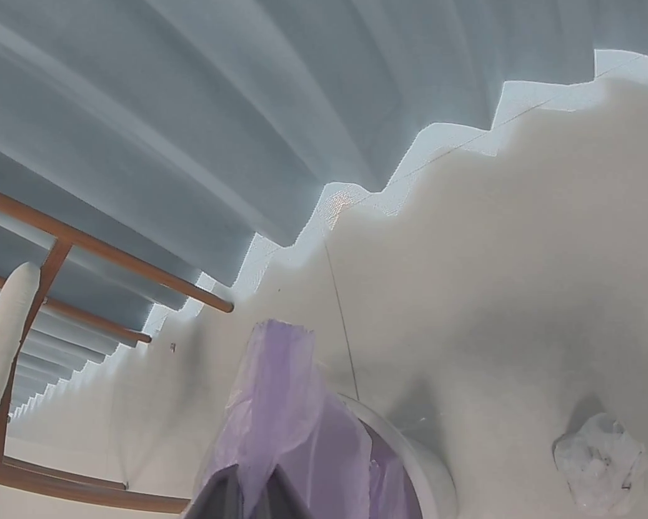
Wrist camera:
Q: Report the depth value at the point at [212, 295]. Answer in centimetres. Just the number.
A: 65.6
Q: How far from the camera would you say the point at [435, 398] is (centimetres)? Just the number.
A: 41.3
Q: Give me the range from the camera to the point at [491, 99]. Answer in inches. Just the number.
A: 20.8
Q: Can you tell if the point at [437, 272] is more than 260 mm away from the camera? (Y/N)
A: Y.
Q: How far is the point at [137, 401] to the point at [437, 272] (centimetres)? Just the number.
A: 76.5
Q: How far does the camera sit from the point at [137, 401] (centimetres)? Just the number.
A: 69.5
